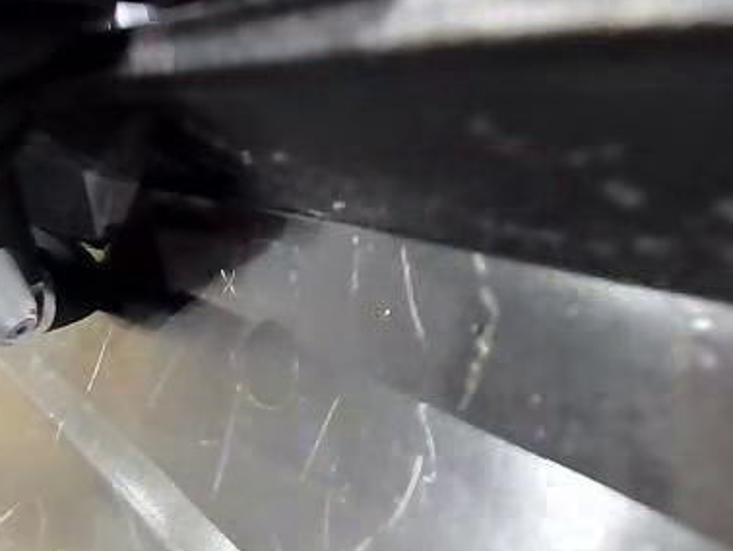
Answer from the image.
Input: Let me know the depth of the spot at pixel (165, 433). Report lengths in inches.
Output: Looks like 3.9 inches.
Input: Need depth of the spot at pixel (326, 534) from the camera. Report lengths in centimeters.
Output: It's 8.1 centimeters away.
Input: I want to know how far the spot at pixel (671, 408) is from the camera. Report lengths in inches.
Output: 2.6 inches from the camera.
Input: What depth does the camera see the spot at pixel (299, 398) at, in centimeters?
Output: 8.6 centimeters from the camera.
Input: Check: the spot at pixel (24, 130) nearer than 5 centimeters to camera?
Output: nope
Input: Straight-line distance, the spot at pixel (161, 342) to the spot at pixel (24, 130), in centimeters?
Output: The distance is about 4.7 centimeters.
